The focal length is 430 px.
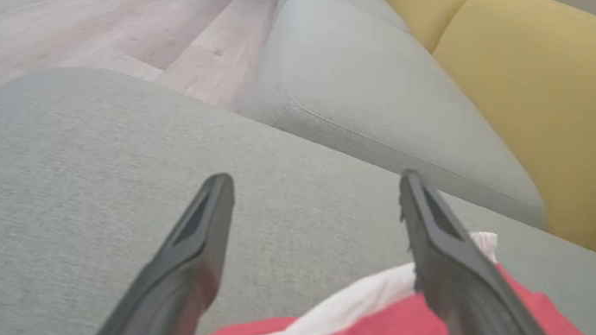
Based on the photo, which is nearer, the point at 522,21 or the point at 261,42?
the point at 522,21

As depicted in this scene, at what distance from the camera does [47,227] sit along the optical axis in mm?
256

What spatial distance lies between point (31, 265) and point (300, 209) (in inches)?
7.41

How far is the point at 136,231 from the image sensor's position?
0.904ft

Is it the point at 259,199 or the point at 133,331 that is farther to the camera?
the point at 259,199

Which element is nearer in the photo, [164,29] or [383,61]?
[383,61]

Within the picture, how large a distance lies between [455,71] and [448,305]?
139.0cm

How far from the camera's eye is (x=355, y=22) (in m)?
1.18

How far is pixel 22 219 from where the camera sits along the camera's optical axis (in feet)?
0.83

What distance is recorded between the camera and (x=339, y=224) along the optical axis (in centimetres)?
35.9

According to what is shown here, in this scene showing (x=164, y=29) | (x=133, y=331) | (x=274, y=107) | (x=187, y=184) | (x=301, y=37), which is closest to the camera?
(x=133, y=331)

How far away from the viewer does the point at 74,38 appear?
117.2cm

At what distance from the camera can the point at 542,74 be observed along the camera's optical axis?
0.94m

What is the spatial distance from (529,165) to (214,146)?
0.75 m

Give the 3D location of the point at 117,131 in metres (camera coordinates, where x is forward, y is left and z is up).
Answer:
(0.352, 0.148, 0.030)

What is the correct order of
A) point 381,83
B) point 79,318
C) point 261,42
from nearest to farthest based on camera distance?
point 79,318, point 381,83, point 261,42

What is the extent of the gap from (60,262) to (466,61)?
1303 mm

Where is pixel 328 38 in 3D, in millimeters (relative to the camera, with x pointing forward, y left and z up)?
(926, -69, 289)

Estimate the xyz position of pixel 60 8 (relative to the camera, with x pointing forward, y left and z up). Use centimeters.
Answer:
(127.7, 73.9, 49.2)

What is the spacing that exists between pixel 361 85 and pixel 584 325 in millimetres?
492

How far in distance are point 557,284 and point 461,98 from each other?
26.49 inches

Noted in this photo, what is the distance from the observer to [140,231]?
276mm

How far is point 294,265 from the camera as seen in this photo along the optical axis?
0.30 m
